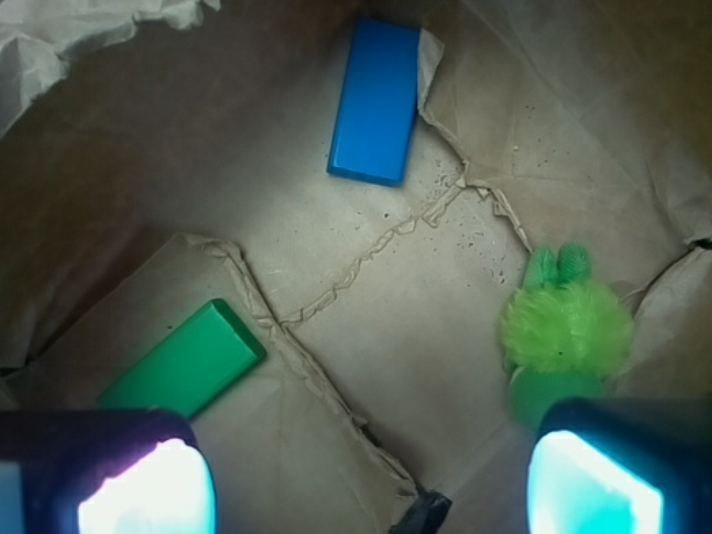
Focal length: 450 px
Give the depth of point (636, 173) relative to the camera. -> About 189 mm
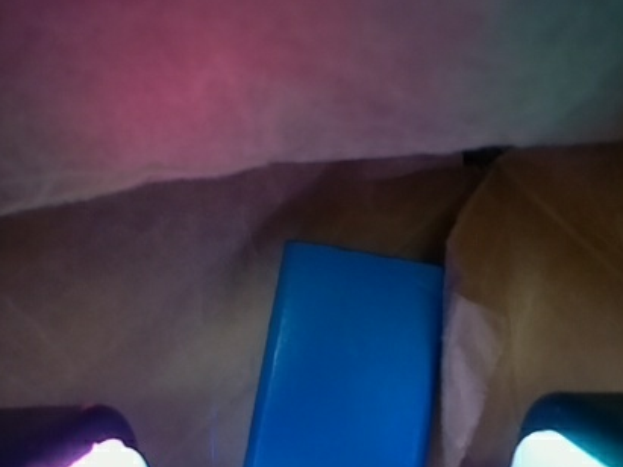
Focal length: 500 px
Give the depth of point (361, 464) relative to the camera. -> About 78 mm
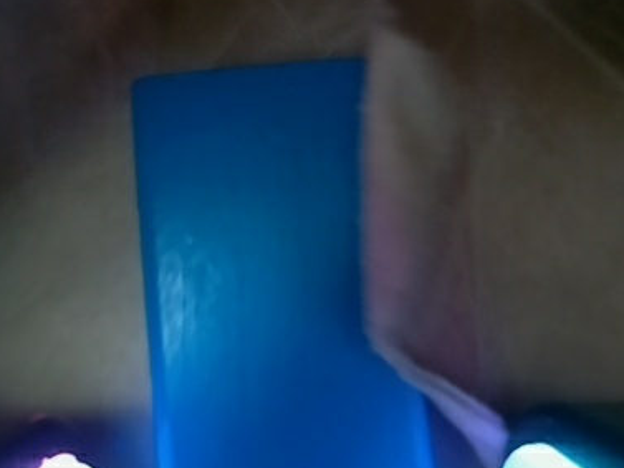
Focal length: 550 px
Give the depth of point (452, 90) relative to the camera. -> About 75 mm
